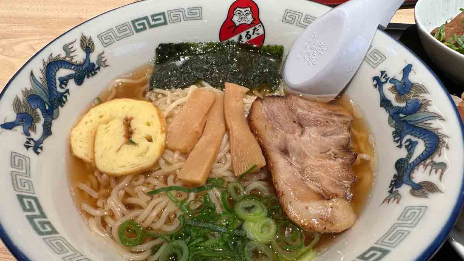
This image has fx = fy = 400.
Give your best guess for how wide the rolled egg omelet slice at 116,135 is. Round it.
~4 centimeters
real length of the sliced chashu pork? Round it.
~9 centimeters
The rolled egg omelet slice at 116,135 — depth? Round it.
~23 centimeters
